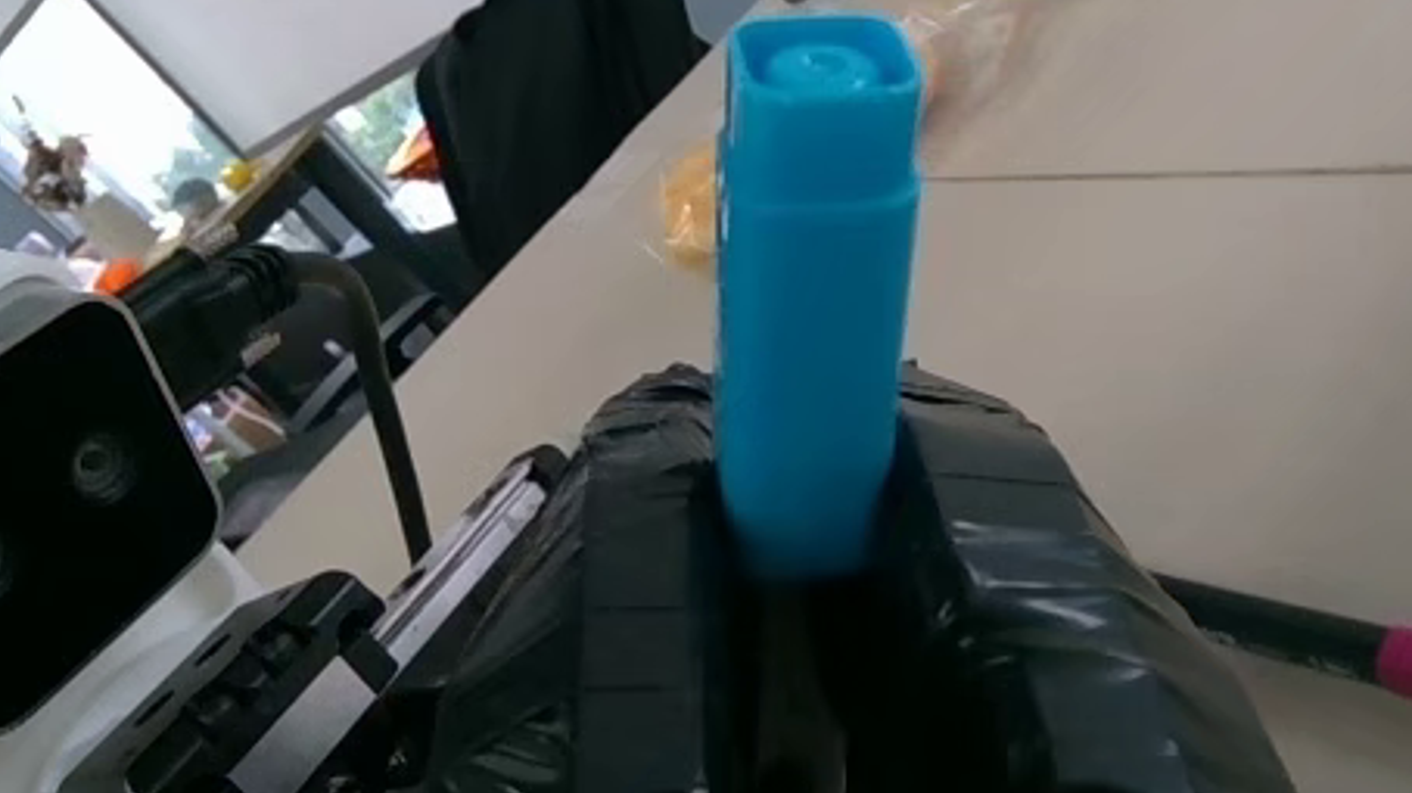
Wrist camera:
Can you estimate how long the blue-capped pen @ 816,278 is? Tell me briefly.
Along its longest axis, the blue-capped pen @ 816,278 measures 33 millimeters.
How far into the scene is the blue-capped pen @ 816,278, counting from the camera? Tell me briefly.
The blue-capped pen @ 816,278 has a depth from the camera of 67 millimeters.
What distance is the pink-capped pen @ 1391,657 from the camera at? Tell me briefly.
The depth of the pink-capped pen @ 1391,657 is 209 millimeters.
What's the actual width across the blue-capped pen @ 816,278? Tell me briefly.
The blue-capped pen @ 816,278 measures 11 millimeters across.
